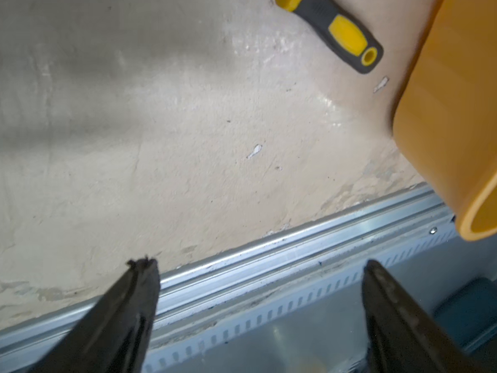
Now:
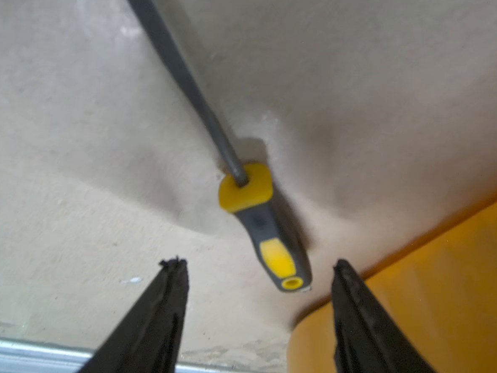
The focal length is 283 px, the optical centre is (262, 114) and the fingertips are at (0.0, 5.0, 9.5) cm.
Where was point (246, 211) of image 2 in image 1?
[303, 2]
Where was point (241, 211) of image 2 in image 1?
[299, 6]
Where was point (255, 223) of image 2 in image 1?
[315, 10]
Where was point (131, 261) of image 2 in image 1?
[246, 132]
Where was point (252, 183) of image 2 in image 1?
out of view
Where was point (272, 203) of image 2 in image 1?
out of view
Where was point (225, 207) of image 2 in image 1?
[286, 7]
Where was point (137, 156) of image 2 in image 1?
[207, 21]
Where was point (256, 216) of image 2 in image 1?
[313, 3]
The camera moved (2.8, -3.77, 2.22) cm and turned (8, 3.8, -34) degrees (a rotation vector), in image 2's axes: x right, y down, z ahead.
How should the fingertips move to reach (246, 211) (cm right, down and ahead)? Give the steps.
Match in image 1: (303, 2)
Lens distortion: small, but non-square pixels can throw off triangulation
Depth by eye ≈ 8.3 cm
Right of the camera ≈ -0.5 cm
Down from the camera ≈ 2.7 cm
Offset = (right, down, depth) - fingertips = (-0.5, 2.7, 8.3) - (0.0, 5.0, 9.5) = (-0.5, -2.3, -1.2) cm
Is that point where the fingertips would close? no
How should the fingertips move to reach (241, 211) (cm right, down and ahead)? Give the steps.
Match in image 1: (299, 6)
Lens distortion: small, but non-square pixels can throw off triangulation
Depth by eye ≈ 8.3 cm
Right of the camera ≈ -0.6 cm
Down from the camera ≈ 2.7 cm
Offset = (right, down, depth) - fingertips = (-0.6, 2.7, 8.3) - (0.0, 5.0, 9.5) = (-0.6, -2.3, -1.2) cm
Is that point where the fingertips would close? no
